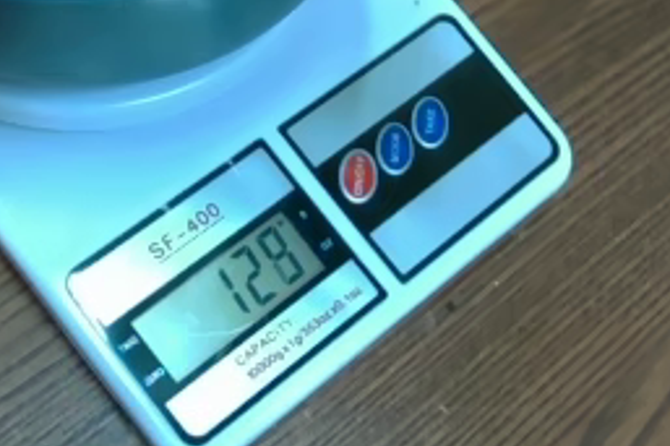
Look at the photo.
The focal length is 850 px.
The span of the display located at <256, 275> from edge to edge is two centimetres.
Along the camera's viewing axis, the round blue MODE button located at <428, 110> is twenty-five centimetres out.
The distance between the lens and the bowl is seventeen centimetres.
